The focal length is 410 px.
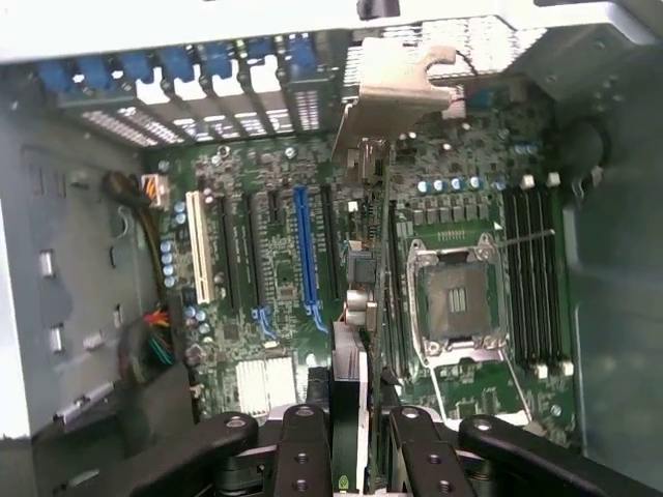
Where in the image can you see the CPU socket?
(456,296)

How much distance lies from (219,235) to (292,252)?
0.059 m

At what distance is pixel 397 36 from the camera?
0.658ft

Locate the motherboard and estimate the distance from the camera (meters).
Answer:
(259,312), 0.314 meters

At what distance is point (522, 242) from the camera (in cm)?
32.3

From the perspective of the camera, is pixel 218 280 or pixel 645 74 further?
pixel 218 280

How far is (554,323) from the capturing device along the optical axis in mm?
325

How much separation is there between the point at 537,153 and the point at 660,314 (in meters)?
0.146

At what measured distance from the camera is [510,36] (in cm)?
22.9

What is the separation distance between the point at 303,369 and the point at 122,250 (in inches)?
6.32

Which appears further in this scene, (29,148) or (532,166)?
(532,166)

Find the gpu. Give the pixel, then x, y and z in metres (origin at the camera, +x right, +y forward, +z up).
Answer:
(359, 357), at (0.009, 0.132, -0.034)

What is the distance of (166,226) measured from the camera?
1.057 feet

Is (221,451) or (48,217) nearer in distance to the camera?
(221,451)

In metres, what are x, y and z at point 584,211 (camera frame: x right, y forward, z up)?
(0.190, 0.302, 0.031)

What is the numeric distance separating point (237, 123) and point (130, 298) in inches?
5.64

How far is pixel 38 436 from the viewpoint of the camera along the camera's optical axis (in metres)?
0.183

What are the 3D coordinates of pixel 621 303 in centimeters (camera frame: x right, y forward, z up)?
(19.5, 27.1, -3.4)

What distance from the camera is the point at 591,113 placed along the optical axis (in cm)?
27.7

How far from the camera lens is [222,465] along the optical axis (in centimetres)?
9.1
